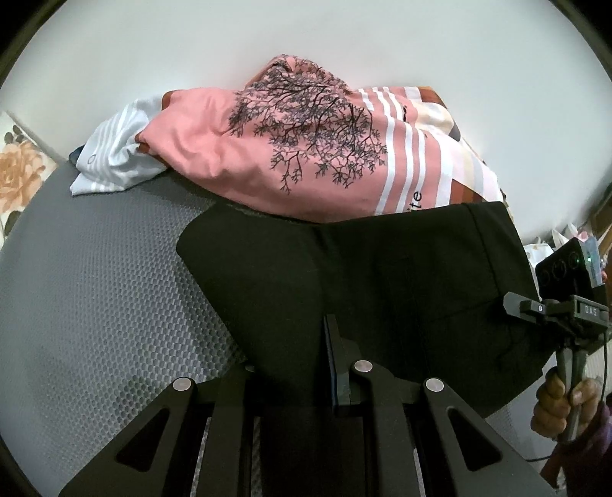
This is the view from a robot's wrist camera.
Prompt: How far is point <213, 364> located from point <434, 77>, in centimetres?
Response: Estimated: 49.7 centimetres.

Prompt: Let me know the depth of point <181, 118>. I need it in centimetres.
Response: Close to 19.6 centimetres.

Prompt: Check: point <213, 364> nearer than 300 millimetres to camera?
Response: Yes

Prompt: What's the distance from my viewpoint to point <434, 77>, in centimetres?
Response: Its depth is about 27.0 centimetres.

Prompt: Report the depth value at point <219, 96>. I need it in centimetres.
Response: Maybe 22.2 centimetres.

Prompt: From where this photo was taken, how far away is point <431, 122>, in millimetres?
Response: Maybe 267 millimetres.

